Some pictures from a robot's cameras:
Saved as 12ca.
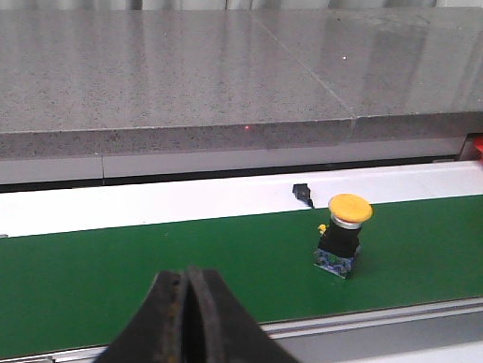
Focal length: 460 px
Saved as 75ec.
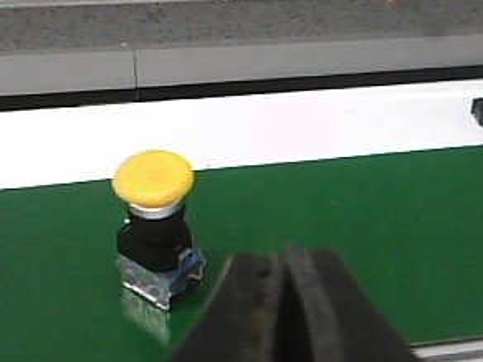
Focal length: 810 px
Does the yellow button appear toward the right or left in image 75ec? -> left
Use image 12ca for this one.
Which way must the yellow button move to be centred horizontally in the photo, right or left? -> left
